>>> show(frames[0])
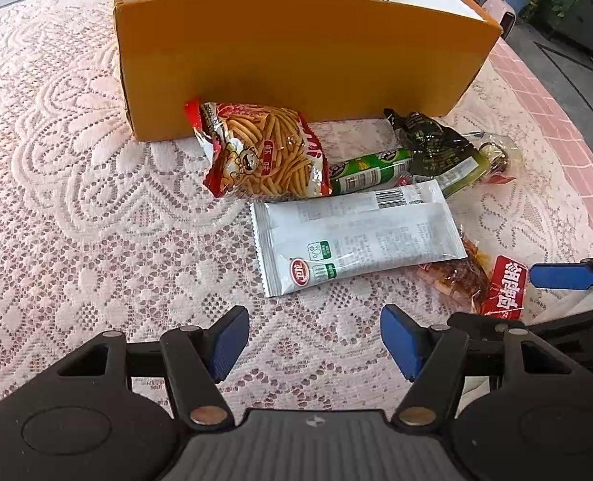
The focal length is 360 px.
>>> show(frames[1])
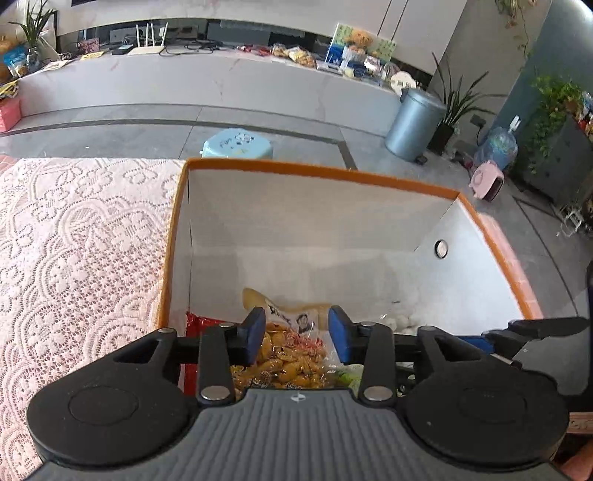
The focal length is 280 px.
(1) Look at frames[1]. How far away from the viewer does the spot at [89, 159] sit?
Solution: 331 mm
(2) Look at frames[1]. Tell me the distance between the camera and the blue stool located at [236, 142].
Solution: 897 mm
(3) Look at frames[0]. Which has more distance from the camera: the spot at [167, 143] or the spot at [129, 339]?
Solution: the spot at [167, 143]
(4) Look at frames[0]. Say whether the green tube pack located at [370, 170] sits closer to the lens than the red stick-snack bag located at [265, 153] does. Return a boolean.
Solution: false
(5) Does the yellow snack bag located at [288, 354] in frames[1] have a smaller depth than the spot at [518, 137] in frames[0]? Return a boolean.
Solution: true
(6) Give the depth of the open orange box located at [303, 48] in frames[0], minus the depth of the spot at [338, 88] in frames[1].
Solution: -1124 mm
